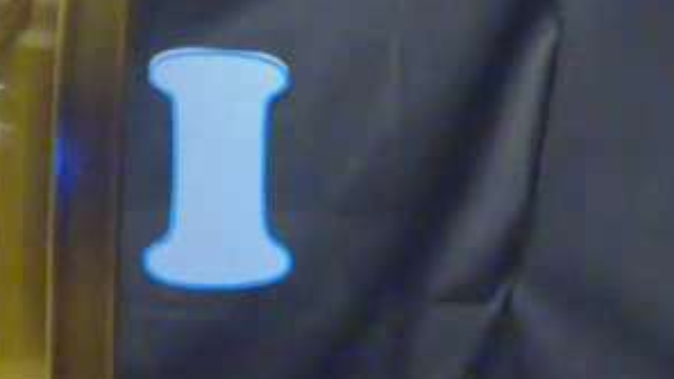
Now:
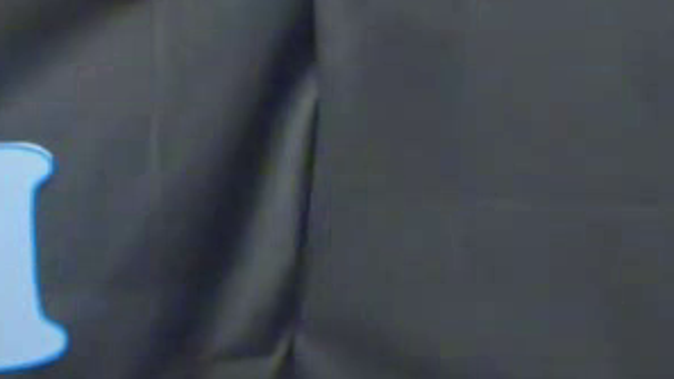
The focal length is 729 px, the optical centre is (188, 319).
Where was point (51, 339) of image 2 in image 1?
[273, 260]
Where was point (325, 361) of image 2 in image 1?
[541, 317]
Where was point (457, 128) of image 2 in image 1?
out of view
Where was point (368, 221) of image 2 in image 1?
[607, 173]
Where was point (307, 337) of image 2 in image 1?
[526, 288]
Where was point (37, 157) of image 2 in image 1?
[273, 69]
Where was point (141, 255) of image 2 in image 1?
[372, 185]
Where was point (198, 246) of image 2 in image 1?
[430, 182]
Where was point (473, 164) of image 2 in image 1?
out of view
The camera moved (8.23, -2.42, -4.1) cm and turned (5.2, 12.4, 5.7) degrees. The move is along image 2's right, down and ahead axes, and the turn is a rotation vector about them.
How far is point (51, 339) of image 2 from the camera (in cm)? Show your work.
Same point in image 1: (273, 260)
Lens distortion: too large to triangulate
Depth by eye ≈ 93.2 cm
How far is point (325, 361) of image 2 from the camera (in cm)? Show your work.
Same point in image 1: (541, 317)
Lens distortion: too large to triangulate
Depth by eye ≈ 103.6 cm
